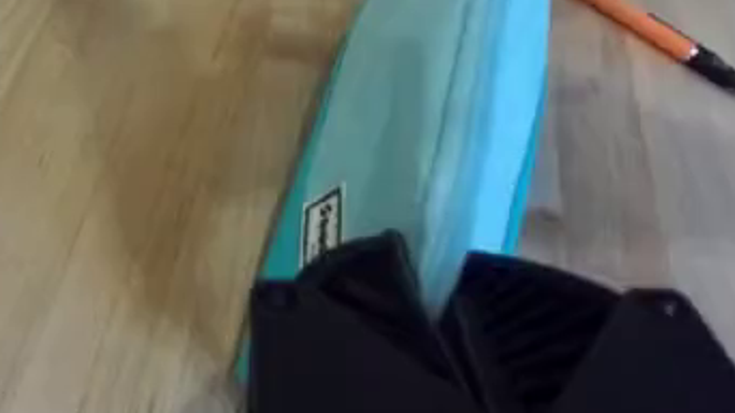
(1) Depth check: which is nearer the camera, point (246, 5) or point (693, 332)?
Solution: Point (693, 332).
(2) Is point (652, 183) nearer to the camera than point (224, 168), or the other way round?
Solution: Point (224, 168).
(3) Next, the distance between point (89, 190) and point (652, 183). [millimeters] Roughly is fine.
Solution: Approx. 243 mm.
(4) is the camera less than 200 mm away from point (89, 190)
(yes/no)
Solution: No.
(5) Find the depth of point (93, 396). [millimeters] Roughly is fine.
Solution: Approx. 228 mm.
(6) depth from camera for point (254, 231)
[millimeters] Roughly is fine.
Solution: Approx. 282 mm.
